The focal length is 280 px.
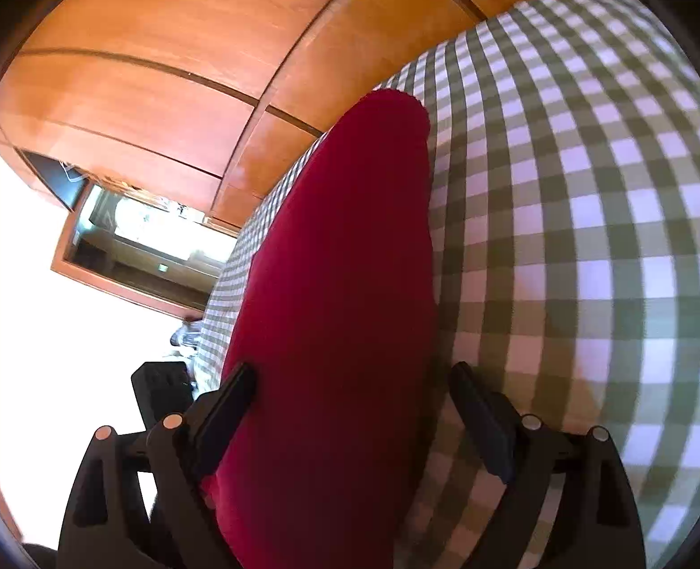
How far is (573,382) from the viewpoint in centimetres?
7.0

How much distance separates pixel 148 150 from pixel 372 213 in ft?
2.740

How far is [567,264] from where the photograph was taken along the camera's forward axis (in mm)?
86

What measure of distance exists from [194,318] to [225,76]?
2.492 m

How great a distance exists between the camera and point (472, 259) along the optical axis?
0.127 metres

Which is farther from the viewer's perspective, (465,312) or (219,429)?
(465,312)

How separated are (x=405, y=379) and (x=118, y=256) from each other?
3.661 m

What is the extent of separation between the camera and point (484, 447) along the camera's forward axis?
0.069 meters

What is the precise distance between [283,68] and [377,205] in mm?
403

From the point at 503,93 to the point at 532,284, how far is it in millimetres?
145

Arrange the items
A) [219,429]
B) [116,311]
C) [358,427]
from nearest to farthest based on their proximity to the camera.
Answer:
[219,429] < [358,427] < [116,311]

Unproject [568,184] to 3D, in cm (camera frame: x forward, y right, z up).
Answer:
(9.1, 10.3, 4.8)

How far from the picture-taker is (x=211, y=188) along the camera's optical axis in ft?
2.521

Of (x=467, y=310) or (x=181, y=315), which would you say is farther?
(x=181, y=315)

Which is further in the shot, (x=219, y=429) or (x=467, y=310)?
(x=467, y=310)

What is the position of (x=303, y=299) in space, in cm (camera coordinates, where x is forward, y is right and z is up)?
(11.0, -1.9, -0.6)

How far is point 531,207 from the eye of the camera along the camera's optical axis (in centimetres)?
10.7

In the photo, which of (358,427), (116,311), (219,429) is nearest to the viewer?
(219,429)

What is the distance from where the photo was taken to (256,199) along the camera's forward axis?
800 millimetres

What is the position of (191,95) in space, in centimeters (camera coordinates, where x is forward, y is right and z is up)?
(39.2, -33.0, 40.0)

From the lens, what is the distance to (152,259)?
2.641m

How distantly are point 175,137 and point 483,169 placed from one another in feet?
2.409

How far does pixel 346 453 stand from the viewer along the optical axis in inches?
3.71
